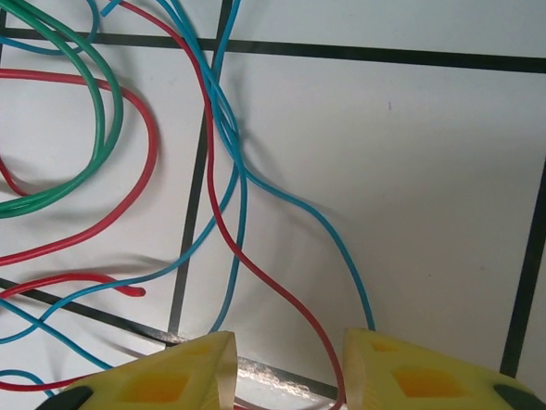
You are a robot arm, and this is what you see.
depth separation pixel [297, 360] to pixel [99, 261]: 23mm.
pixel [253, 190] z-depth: 117mm.
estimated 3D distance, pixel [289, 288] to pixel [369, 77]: 67mm.
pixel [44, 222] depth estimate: 143mm.
